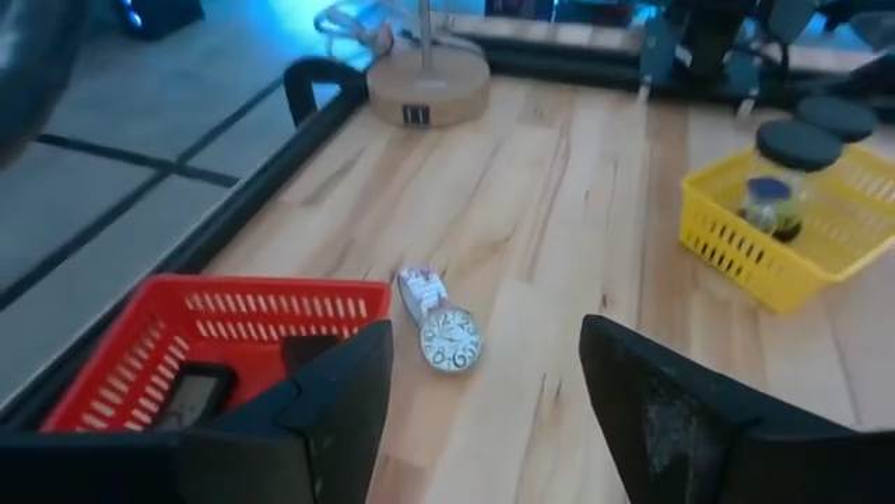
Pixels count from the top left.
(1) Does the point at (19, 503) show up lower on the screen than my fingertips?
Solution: yes
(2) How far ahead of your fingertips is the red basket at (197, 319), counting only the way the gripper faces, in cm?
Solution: about 15.9 centimetres
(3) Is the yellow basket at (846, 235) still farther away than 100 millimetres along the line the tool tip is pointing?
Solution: yes
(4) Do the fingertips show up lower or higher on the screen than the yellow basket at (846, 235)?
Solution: lower
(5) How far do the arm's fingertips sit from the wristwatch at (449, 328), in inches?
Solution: about 6.9 inches
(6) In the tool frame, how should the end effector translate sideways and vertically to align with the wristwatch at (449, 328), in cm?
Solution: left: 1.1 centimetres, down: 8.3 centimetres
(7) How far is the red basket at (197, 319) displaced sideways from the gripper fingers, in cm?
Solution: left: 17.2 centimetres
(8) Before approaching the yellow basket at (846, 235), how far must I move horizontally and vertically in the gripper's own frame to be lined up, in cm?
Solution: right: 29.9 centimetres, down: 4.9 centimetres
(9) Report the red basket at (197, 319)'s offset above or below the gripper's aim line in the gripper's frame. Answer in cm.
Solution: down: 8.1 centimetres
